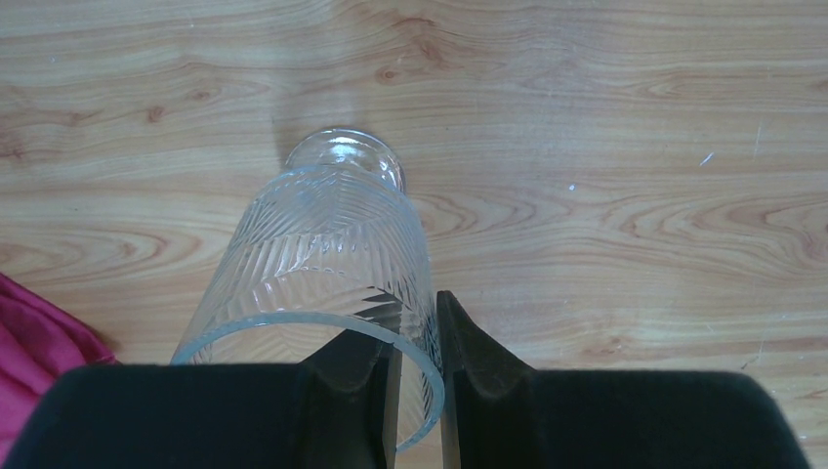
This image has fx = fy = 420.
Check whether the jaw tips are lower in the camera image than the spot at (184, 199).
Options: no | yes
yes
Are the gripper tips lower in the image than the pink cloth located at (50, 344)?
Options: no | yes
no
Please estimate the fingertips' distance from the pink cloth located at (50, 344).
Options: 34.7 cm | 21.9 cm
21.9 cm
